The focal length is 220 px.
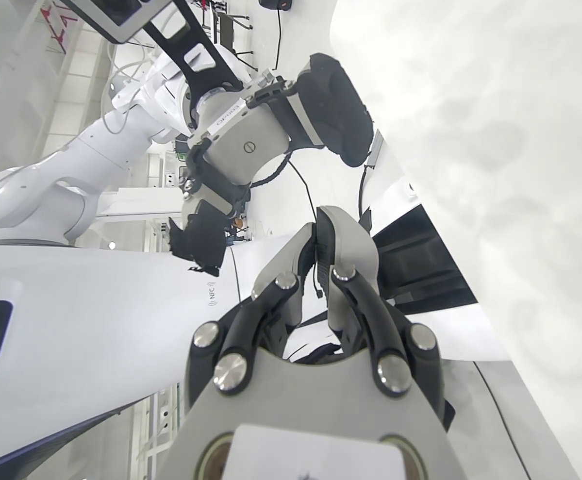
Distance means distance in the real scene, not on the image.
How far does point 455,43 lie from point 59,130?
714.6cm

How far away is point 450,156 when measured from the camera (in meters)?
0.25

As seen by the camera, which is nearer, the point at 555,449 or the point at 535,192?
the point at 535,192

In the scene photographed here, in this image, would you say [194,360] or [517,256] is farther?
[517,256]

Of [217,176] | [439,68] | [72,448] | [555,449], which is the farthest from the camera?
[72,448]

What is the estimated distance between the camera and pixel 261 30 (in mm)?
3113

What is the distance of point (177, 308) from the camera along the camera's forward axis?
35.7cm

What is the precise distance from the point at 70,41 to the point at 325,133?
8.31 m

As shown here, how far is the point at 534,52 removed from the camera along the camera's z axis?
162 millimetres

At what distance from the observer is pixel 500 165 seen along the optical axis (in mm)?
204

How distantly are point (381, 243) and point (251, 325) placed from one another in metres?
0.82

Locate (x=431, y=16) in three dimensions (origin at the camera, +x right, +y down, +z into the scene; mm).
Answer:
(190, -304, 245)

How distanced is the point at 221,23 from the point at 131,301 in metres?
5.13

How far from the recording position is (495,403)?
0.83 metres

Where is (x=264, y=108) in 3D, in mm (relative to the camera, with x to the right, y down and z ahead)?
(-17, -89, 140)

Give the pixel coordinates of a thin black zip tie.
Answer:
(319, 293)

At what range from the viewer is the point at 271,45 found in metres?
2.80

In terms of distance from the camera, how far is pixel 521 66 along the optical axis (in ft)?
0.57
